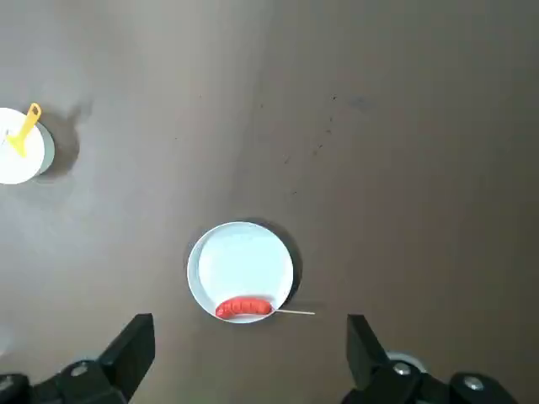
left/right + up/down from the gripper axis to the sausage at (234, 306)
Move the gripper 5.5 centimetres left and 17.1 centimetres down.
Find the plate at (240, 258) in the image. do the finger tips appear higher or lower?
The finger tips are lower in the image.
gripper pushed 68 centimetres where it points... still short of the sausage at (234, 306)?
No
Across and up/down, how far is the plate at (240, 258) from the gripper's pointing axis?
The in-plane displacement from the gripper axis to the plate at (240, 258) amounts to 4.6 centimetres left and 9.1 centimetres down.
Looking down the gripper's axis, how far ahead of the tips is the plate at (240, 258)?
41.2 centimetres more.
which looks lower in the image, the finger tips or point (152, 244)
The finger tips are lower in the image.
